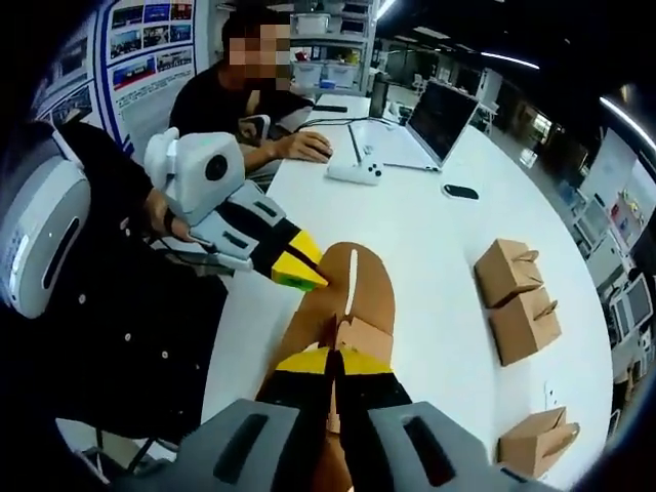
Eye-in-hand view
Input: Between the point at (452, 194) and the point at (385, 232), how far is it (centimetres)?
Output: 25.6
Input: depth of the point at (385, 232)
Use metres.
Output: 0.396
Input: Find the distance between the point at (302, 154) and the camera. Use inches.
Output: 20.7
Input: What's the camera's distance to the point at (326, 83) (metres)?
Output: 1.551
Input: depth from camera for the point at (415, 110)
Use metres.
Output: 0.693
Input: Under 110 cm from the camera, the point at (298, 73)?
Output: no
